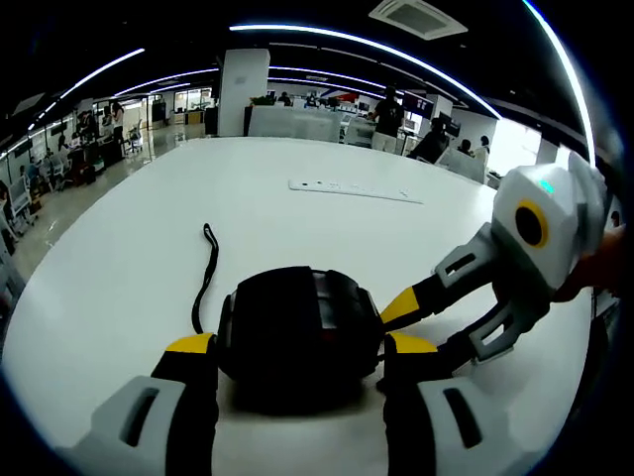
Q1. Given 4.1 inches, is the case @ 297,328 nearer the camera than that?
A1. yes

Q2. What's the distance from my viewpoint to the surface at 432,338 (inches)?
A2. 6.1

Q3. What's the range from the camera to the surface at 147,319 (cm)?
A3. 13.0

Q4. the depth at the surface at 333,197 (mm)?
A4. 367

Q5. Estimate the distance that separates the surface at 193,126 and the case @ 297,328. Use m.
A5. 5.992

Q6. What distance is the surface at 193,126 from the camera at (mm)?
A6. 4248

